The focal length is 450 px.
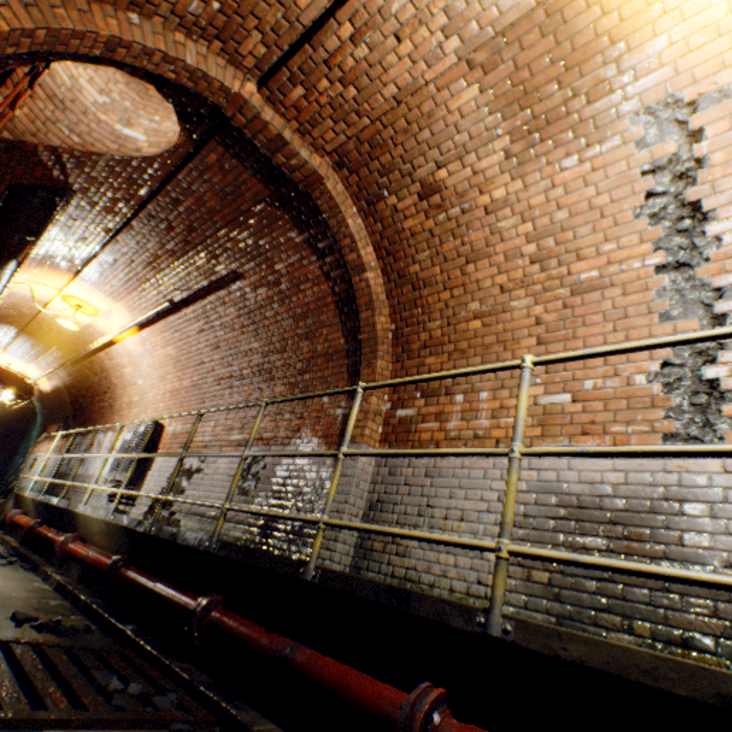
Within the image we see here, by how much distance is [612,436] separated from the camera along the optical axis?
3.28 m

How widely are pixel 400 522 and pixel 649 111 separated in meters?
3.79

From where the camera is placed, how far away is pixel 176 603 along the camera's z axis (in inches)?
139

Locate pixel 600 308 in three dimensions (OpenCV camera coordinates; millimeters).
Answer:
(1898, -454, 3697)

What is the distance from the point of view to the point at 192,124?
4.92 meters

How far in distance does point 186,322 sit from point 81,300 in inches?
109

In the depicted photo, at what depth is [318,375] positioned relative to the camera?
613 cm

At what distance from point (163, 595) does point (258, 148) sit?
4.39 m

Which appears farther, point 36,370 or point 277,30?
point 36,370

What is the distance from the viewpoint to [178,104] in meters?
4.66

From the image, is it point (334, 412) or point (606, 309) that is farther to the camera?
point (334, 412)

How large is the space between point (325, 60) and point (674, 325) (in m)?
3.46

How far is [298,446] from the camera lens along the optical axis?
19.2 feet

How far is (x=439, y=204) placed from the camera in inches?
180

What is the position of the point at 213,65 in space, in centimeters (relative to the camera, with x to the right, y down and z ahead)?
(-132, -258, 408)

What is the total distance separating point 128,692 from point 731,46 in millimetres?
5442

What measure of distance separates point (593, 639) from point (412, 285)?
154 inches

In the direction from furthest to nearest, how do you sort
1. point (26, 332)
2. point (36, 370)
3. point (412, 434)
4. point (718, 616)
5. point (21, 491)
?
point (36, 370) > point (26, 332) > point (21, 491) > point (412, 434) > point (718, 616)

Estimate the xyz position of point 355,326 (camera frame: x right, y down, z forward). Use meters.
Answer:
(-0.13, -0.47, 5.70)

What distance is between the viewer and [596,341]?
3655 mm

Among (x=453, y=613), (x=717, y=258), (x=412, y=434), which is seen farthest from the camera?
(x=412, y=434)

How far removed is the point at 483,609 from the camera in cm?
193

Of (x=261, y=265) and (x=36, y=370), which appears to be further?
(x=36, y=370)
